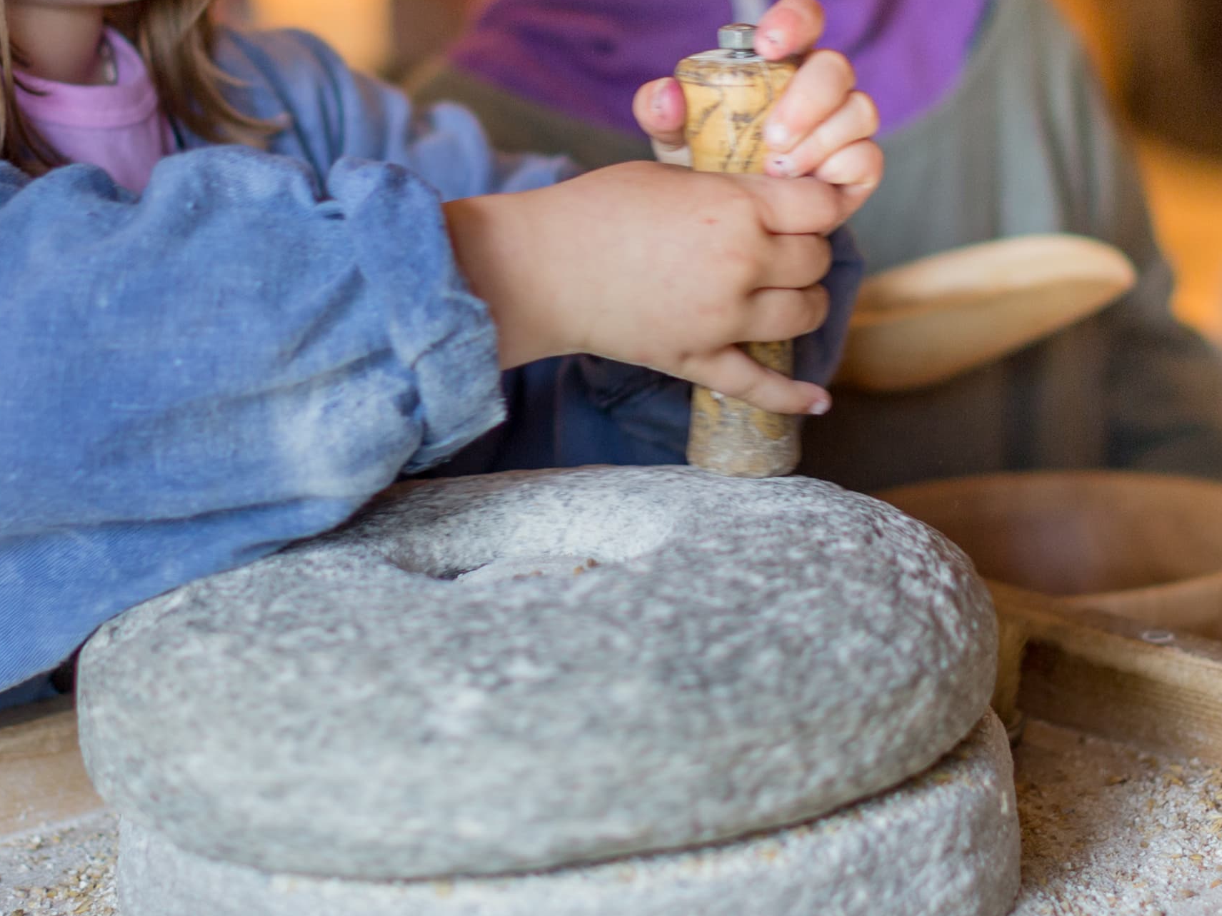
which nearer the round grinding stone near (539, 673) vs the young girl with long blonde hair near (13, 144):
round grinding stone
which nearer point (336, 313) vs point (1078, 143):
point (336, 313)
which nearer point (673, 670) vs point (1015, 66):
point (673, 670)
